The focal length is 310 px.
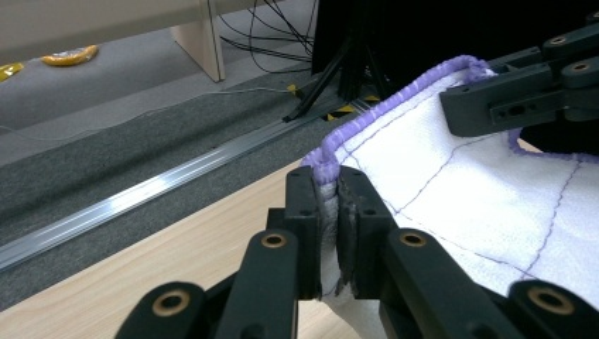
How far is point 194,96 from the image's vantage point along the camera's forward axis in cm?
146.1

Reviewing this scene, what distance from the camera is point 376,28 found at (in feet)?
3.989

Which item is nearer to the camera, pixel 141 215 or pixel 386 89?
pixel 141 215

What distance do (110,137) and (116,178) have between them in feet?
0.781

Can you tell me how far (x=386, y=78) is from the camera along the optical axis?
132.2 cm

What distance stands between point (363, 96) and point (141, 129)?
3.344 feet

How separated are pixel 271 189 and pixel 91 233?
2.931ft

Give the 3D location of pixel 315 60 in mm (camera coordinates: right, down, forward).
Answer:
(72, -489, 1365)

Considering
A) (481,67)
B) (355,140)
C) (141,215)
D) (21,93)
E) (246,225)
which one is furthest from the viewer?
(21,93)

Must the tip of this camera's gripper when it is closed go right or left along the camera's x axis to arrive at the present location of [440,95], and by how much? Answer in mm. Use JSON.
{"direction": "right", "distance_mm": 51}

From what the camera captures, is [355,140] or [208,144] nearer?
[355,140]

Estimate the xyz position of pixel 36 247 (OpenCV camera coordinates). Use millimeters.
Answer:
(-795, 236, 917)

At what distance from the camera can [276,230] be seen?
0.232 feet

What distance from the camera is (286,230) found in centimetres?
7.1

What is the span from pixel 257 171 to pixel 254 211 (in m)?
0.851

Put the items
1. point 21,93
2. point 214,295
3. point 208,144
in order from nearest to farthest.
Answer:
point 214,295, point 208,144, point 21,93

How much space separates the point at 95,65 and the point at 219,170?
102.4 cm

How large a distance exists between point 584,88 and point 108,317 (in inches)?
13.42

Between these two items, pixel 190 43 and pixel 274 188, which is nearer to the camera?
pixel 274 188

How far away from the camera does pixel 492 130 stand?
13.3 centimetres

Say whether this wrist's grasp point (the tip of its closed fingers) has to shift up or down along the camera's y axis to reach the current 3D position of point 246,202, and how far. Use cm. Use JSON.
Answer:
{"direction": "down", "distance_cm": 3.0}

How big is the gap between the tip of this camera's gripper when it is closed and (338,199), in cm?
2.0

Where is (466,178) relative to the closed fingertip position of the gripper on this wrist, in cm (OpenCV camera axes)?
(6.6, -0.3, 2.4)

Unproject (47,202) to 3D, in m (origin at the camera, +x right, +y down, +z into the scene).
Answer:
(-0.857, 0.112, 1.032)

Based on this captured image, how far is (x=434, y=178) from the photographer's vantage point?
4.95 inches

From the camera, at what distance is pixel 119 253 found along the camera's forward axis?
29.7 centimetres

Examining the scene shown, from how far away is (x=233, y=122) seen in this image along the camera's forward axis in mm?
1358
